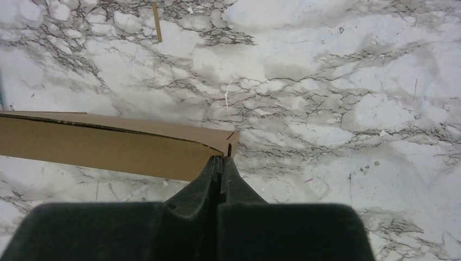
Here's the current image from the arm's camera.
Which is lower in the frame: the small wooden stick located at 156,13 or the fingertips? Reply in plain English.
In the frame, the fingertips appear lower than the small wooden stick located at 156,13.
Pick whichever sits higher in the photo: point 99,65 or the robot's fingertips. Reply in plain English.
In the photo, point 99,65 appears higher than the robot's fingertips.
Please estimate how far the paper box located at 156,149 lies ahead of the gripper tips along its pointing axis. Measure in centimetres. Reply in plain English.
Along where the gripper points, the separation between its tips and the paper box located at 156,149 is 1.6 cm.
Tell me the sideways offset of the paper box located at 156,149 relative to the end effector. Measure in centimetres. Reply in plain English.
The lateral shift required before the jaws line up with the paper box located at 156,149 is 4.8 cm left.
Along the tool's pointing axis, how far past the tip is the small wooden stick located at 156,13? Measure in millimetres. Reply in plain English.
In the pointing direction, the distance still to close between the jaws and the small wooden stick located at 156,13 is 223 mm.
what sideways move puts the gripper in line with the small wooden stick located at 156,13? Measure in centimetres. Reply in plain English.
The off-center distance of the small wooden stick located at 156,13 from the gripper centerline is 9.0 cm left.
